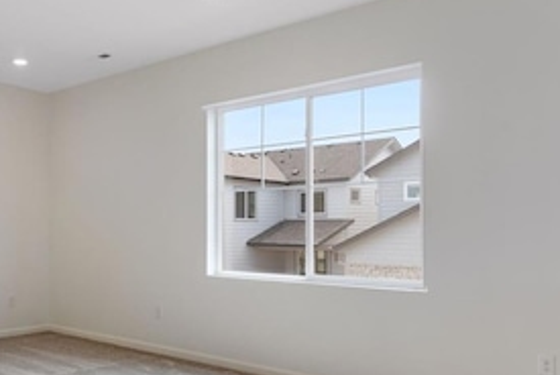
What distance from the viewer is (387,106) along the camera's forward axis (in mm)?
4255

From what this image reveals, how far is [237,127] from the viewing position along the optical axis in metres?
5.00

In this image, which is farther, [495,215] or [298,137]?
[298,137]

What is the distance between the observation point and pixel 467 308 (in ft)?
12.3

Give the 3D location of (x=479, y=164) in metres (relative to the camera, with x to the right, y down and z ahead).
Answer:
(1.11, -0.12, 3.79)

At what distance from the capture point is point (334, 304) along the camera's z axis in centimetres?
420

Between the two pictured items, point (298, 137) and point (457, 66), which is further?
point (298, 137)

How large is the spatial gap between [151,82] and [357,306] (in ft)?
8.99

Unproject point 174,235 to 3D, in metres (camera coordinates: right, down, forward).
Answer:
(-0.96, 0.43, 5.07)

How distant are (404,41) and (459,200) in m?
1.08

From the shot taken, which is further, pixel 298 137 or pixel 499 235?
pixel 298 137

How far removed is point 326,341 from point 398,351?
50 cm

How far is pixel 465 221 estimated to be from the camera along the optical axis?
3810 mm

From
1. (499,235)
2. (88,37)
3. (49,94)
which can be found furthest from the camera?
(49,94)

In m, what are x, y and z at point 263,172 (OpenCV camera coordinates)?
(-0.17, -0.12, 4.89)

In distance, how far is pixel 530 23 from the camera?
3.69 m

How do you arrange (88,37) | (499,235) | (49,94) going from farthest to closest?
(49,94) > (88,37) > (499,235)

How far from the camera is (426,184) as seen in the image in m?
3.95

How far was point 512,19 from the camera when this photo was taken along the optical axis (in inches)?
147

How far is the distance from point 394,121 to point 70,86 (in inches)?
136

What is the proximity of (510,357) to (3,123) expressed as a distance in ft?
16.0

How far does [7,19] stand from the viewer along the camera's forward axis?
394 cm

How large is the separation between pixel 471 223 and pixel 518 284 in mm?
422
